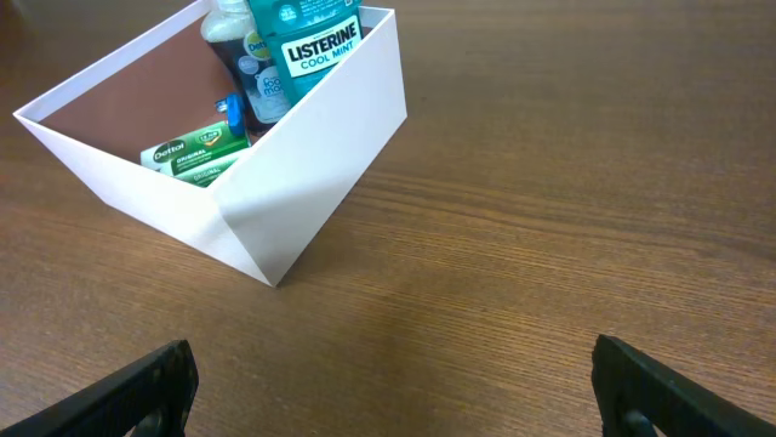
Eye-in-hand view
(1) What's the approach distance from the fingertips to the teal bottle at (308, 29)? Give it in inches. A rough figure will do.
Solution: ~8 in
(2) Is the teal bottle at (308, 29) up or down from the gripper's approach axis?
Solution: up
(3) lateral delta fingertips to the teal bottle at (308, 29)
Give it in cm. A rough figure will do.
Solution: left 5 cm
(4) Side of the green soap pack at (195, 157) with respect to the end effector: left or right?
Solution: left
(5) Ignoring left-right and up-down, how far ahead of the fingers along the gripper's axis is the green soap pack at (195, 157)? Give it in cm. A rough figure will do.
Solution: ~23 cm
